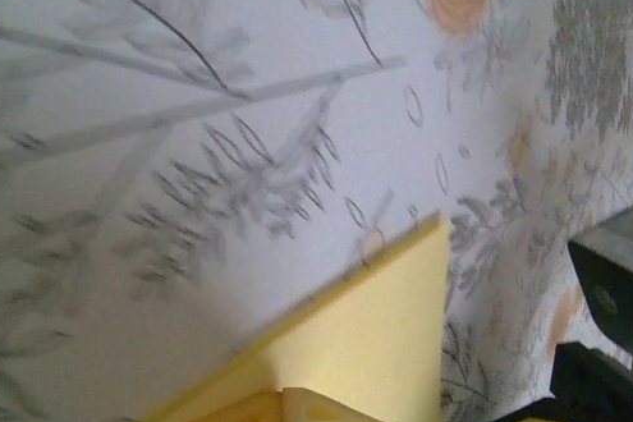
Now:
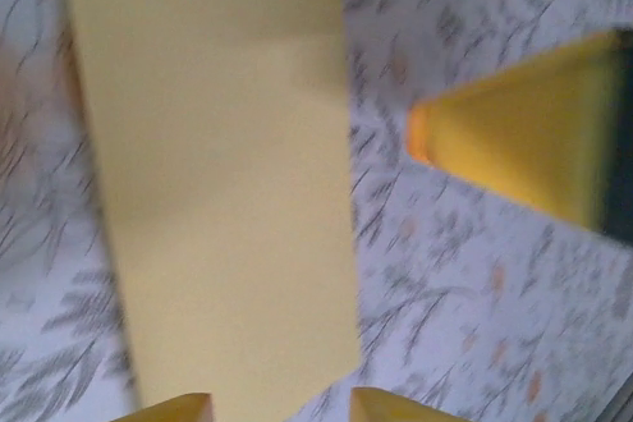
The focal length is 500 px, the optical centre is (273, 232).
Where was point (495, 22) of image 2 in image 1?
[564, 214]
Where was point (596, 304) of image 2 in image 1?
hidden
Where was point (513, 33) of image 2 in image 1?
[574, 214]
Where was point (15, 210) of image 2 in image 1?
out of view
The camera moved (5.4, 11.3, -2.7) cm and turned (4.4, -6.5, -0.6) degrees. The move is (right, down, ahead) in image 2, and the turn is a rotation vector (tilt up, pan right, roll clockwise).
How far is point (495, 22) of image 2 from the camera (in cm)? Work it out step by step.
Match in image 1: (564, 214)
Lens distortion: small
Corrected for the turn = (564, 214) rotated by (-4.4, 6.5, 0.6) degrees = (646, 256)
Disparity in y = 256 - 22 = 234 px
Pixels from centre = 256 - 232 = 24 px
Depth = (focal length * move down - pixels from centre * move ahead) / disparity = (500 * 11.3 - 24 * (-2.7)) / 234 = (5650 - (-64.8)) / 234 = 5714.8 / 234 = 24.4 cm
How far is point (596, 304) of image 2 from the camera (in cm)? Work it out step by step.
Match in image 1: hidden, so can't triangulate
Depth by eye ≈ 39.0 cm
